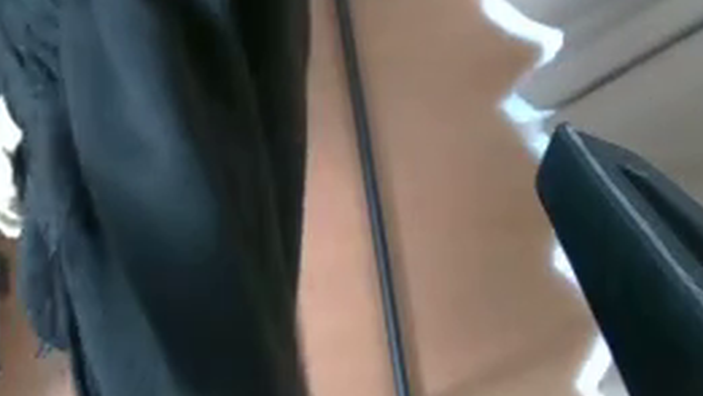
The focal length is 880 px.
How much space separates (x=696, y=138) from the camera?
1139mm

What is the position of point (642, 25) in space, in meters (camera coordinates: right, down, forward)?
(0.354, -0.216, 1.186)

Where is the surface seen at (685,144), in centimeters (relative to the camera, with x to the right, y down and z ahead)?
(39.4, -6.5, 115.9)

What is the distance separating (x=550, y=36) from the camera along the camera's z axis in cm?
139.8

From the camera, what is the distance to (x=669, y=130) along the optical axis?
3.852 ft

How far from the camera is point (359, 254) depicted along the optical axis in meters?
1.318

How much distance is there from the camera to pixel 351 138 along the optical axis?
52.70 inches

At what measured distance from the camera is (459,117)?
138.5 cm

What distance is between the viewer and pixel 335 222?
4.314 ft

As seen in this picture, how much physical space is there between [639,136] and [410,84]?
32.5 centimetres

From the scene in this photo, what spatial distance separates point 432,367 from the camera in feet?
4.345

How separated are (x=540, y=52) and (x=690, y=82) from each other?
12.98 inches

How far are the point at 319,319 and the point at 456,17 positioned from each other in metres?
0.514

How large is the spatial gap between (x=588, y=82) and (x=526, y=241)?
255mm

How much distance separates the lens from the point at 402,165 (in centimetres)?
135.4

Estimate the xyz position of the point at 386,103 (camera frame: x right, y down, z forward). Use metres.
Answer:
(0.046, -0.143, 1.359)
